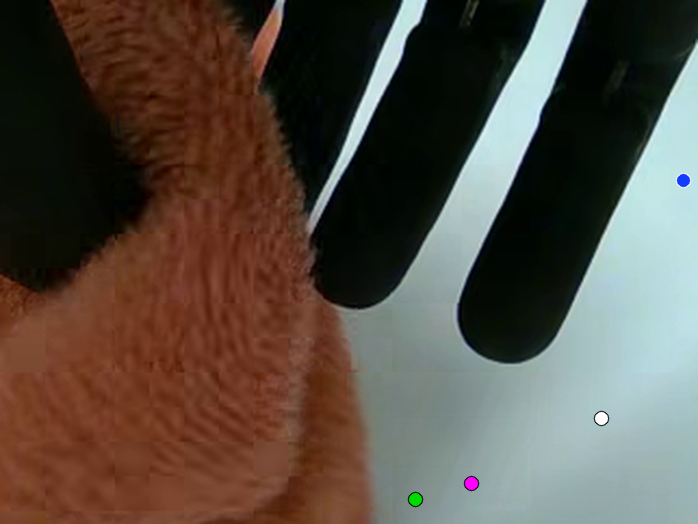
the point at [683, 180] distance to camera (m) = 0.317
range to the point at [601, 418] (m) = 0.241
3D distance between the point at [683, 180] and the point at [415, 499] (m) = 0.170
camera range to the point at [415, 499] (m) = 0.210
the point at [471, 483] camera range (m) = 0.217
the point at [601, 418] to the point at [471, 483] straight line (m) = 0.046
